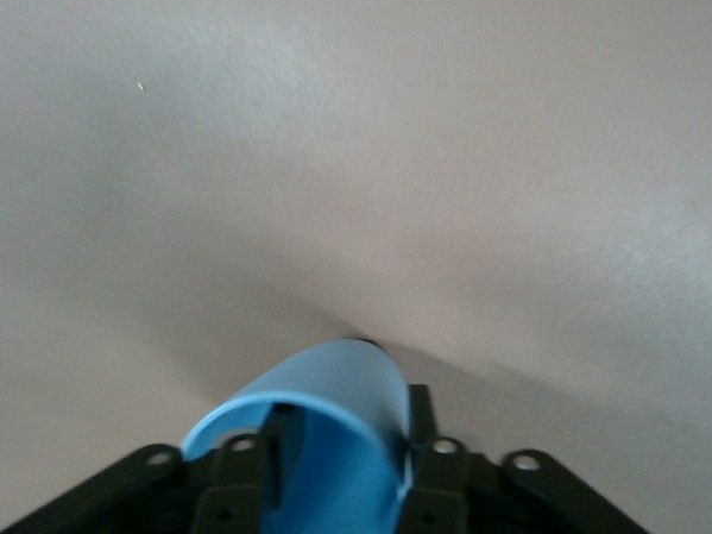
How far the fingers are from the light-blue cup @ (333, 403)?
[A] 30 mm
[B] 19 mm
[A]

